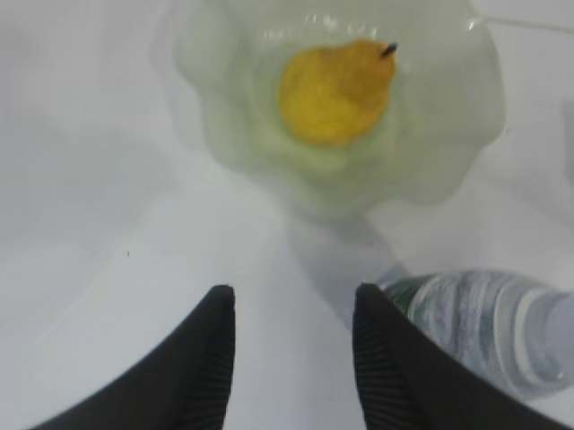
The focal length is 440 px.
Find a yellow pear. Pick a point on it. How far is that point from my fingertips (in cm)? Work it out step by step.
Where the fingertips would meet: pixel (295, 316), depth ≈ 12.0 cm
Yellow pear: pixel (336, 90), depth ≈ 27.0 cm
Ahead = object depth - fingertip depth = 27.0 - 12.0 = 15.0 cm
Right of the fingertips ≈ 2.8 cm
Down from the fingertips ≈ -9.9 cm
Total distance = √(ahead² + right² + down²) = √(15.0² + 2.8² + (-9.9)²) = 18.2 cm
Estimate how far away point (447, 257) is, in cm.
31.7
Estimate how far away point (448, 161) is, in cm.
34.1
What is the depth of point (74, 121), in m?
0.31
